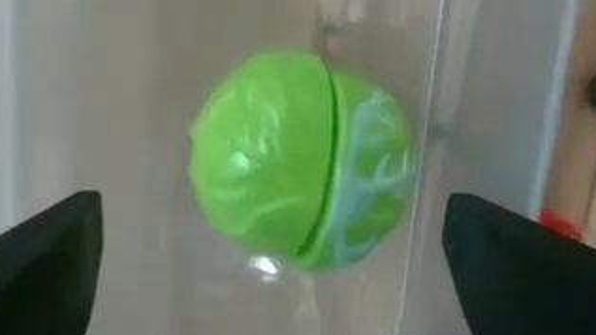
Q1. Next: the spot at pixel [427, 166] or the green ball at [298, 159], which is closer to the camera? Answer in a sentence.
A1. The green ball at [298, 159] is closer.

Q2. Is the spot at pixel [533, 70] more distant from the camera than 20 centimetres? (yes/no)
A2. no

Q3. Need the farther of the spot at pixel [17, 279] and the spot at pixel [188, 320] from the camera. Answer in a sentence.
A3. That's the spot at pixel [188, 320].

